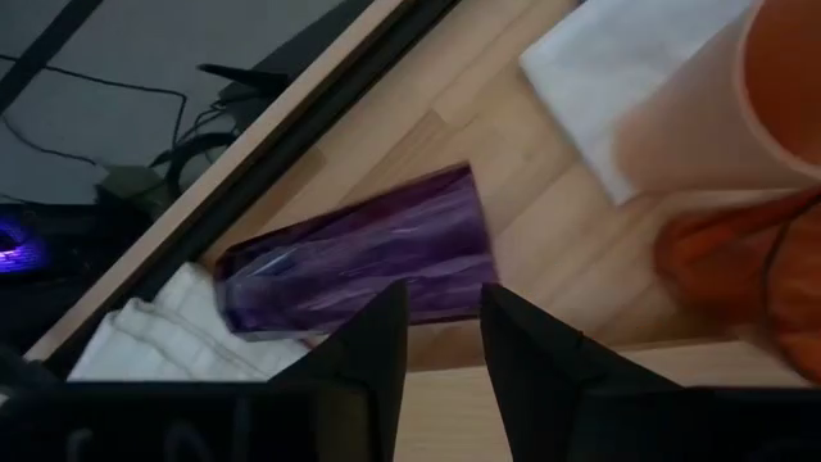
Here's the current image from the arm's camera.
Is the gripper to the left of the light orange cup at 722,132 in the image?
Yes.

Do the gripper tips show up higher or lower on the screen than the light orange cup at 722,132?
Lower.

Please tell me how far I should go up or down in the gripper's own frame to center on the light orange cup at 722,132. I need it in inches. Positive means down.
-1.5

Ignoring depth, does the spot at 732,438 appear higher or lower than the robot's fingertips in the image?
Lower.

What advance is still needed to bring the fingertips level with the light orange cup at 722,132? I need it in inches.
2.2

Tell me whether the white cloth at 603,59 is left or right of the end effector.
right

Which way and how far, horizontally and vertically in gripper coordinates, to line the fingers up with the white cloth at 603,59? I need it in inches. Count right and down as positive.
4.2, -2.8

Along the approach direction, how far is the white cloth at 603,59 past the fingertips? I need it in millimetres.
178

